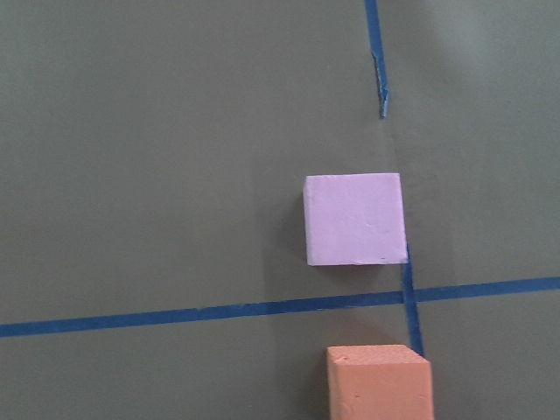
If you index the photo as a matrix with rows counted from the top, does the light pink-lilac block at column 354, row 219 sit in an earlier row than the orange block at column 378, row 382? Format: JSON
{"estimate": "yes"}
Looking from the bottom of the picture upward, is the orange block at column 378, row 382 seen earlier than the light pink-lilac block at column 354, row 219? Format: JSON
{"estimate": "yes"}
